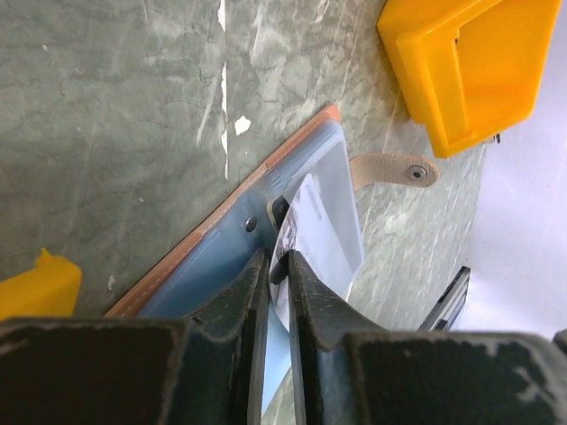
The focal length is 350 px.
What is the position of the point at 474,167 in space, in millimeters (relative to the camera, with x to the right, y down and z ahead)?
(294, -69, 540)

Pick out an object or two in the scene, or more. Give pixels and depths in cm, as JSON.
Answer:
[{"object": "white credit card", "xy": [321, 231], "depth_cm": 17.1}]

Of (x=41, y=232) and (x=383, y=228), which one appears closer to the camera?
(x=41, y=232)

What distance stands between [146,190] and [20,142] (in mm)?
36

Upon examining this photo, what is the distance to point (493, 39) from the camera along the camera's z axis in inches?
10.54

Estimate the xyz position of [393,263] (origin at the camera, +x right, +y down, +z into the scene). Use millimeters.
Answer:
(98, 45, 315)

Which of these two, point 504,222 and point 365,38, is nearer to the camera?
point 365,38

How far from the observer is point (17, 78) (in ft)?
0.260

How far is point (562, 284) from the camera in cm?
61.1

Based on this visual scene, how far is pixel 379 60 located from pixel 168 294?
0.186m

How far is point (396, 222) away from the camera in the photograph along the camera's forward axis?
30.1cm

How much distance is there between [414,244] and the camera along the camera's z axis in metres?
0.357

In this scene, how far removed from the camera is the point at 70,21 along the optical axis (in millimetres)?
85

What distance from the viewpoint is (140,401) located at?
0.092ft

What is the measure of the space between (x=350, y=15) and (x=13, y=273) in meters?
0.183

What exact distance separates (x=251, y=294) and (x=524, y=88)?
25.8 cm

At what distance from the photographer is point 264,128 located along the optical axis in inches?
5.84

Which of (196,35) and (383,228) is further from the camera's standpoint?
(383,228)
